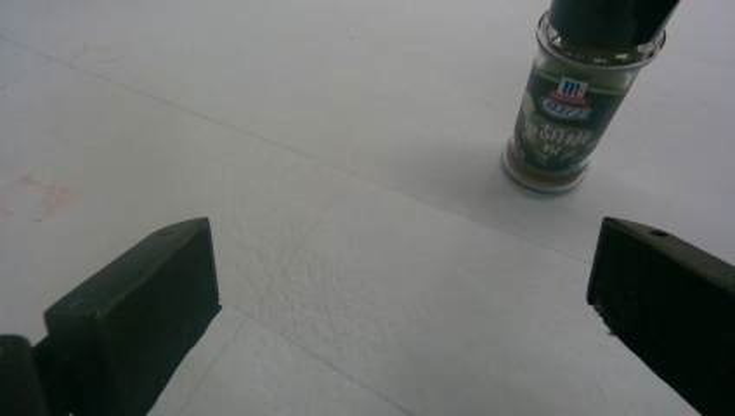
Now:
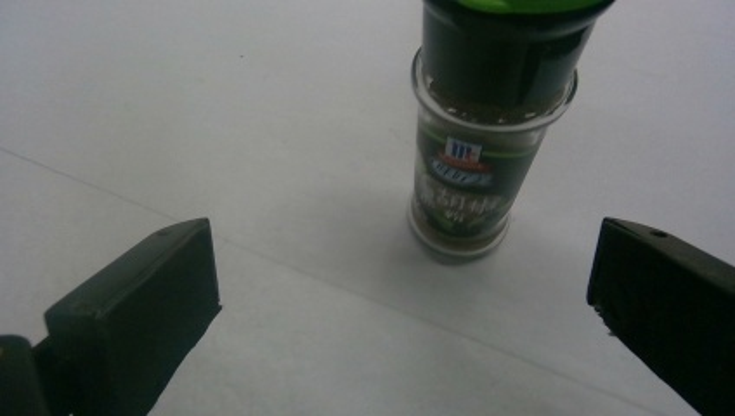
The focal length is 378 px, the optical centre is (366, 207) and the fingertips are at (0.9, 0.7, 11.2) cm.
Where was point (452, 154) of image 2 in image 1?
[563, 91]
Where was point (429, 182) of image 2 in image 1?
[534, 121]
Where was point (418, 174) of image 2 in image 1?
[524, 116]
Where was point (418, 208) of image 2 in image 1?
[517, 148]
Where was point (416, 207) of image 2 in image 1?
[515, 147]
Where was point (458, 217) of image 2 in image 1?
[554, 150]
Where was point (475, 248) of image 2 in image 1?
[560, 185]
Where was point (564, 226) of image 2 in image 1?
[634, 175]
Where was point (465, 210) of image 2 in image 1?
[561, 143]
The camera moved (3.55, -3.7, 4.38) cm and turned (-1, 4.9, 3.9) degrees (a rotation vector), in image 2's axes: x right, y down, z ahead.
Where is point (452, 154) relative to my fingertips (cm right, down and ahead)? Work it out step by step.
Match in image 1: (563, 91)
Lens distortion: small
Without the rotation = (563, 91) rotated by (1, -4.9, -3.9) degrees = (516, 77)
Shift in y = 77 − 154 = -77 px
Pixels from centre = 77 − 207 = -130 px
Depth = (focal length × move down − pixels from centre × move ahead) / shift = (378 × (-3.7) − (-130) × 4.38) / (-77) = (-1398.6 − (-569.4)) / (-77) = -829.2 / (-77) = 10.8 cm
Right of the camera = (x − centre x) × depth / focal length = (452 − 366) × 10.8 / 378 = 2.5 cm
Down from the camera = (y − centre y) × depth / focal length = (154 − 207) × 10.8 / 378 = -1.5 cm
Offset = (right, down, depth) − fingertips = (2.5, -1.5, 10.8) − (0.9, 0.7, 11.2) = (1.6, -2.2, -0.4) cm
Between the fingers? no
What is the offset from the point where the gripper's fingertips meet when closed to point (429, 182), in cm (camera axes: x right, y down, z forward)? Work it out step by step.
Match in image 1: (534, 121)
Lens distortion: small
Without the rotation = (534, 121) rotated by (1, -4.9, -3.9) degrees = (491, 107)
Shift in y = 107 − 182 = -75 px
Pixels from centre = 107 − 207 = -100 px
Depth = (focal length × move down − pixels from centre × move ahead) / shift = (378 × (-3.7) − (-100) × 4.38) / (-75) = (-1398.6 − (-438)) / (-75) = -960.6 / (-75) = 12.8 cm
Right of the camera = (x − centre x) × depth / focal length = (429 − 366) × 12.8 / 378 = 2.1 cm
Down from the camera = (y − centre y) × depth / focal length = (182 − 207) × 12.8 / 378 = -0.8 cm
Offset = (right, down, depth) − fingertips = (2.1, -0.8, 12.8) − (0.9, 0.7, 11.2) = (1.2, -1.5, 1.6) cm
Between the fingers? no
